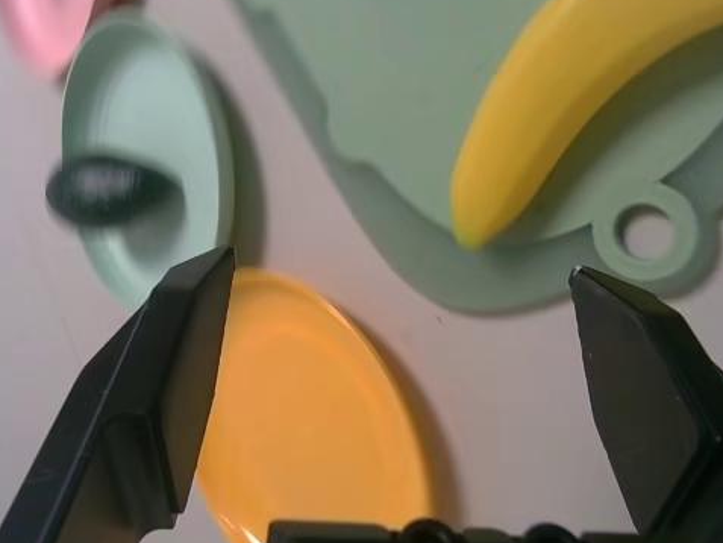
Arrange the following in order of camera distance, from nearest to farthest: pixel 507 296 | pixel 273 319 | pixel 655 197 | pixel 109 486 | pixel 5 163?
1. pixel 109 486
2. pixel 655 197
3. pixel 507 296
4. pixel 273 319
5. pixel 5 163

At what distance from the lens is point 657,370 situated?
3.63 inches

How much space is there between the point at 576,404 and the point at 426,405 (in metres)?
0.073

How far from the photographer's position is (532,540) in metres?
0.062

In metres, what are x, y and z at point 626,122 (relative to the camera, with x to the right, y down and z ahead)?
(0.088, -0.050, 0.198)

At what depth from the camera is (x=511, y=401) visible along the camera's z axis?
0.253 m

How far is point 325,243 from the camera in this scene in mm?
307

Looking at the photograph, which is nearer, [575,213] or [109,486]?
[109,486]

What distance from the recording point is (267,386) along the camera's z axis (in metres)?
0.359

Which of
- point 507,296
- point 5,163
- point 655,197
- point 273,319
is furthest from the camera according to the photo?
point 5,163

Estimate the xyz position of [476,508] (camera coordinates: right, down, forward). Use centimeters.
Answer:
(5.2, 10.7, 27.5)

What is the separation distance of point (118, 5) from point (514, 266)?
0.326 meters

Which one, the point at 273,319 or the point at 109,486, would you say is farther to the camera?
the point at 273,319

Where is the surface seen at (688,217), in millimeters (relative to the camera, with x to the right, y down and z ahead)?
(105, -17, 191)

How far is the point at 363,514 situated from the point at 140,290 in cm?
22.4

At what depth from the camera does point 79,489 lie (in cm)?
7.0

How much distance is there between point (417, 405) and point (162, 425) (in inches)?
8.54

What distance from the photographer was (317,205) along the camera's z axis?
305mm

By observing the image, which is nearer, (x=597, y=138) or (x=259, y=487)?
(x=597, y=138)

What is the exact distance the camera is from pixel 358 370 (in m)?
0.304

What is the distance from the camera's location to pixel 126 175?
0.374 metres

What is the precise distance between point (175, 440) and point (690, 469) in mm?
72

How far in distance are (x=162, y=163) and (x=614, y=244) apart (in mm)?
283
